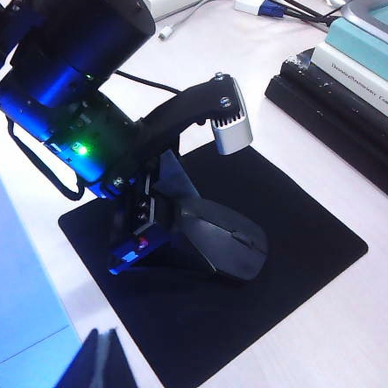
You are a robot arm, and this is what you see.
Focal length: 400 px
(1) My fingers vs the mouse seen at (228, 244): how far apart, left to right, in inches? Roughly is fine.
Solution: Right by 3 inches.
